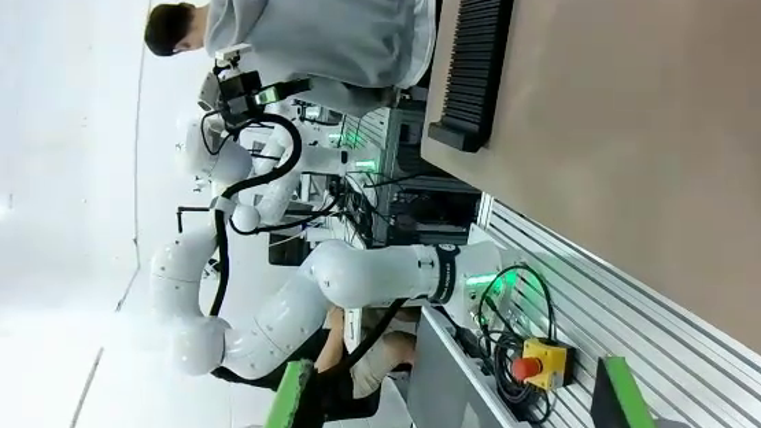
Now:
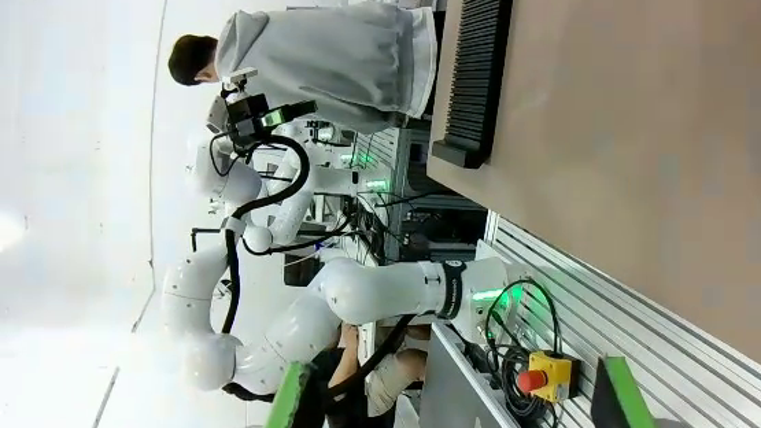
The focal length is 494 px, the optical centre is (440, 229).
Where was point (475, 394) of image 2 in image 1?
[466, 380]
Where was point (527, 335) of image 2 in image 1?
[520, 321]
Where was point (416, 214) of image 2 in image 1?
[403, 195]
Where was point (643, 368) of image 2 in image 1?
[640, 357]
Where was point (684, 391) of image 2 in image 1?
[683, 382]
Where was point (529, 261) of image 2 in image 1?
[524, 246]
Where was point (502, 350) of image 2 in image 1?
[495, 336]
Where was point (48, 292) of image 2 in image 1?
[32, 271]
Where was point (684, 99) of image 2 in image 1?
[697, 90]
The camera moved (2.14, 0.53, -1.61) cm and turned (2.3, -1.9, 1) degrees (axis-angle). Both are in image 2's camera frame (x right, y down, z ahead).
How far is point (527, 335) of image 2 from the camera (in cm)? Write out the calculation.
Same point in image 1: (520, 321)
Lens distortion: small
With the camera's turn undone = (520, 321) rotated by (-2.3, 1.9, -1) degrees = (539, 341)
Disparity in x = 539 − 527 = 12 px
Pixels from centre = 539 − 440 = 99 px
Depth = (focal length × move right − pixels from centre × move ahead) / disparity = (494 × 2.14 − 99 × (-1.61)) / 12 = (1057.16 − (-159.39)) / 12 = 1216.55 / 12 = 101.4 cm
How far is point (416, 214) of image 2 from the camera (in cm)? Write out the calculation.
Same point in image 1: (403, 195)
Lens distortion: small
With the camera's turn undone = (403, 195) rotated by (-2.3, 1.9, -1) degrees = (419, 215)
Disparity in x = 419 − 416 = 3 px, too small to triangulate
Depth by eye ≈ 264.8 cm
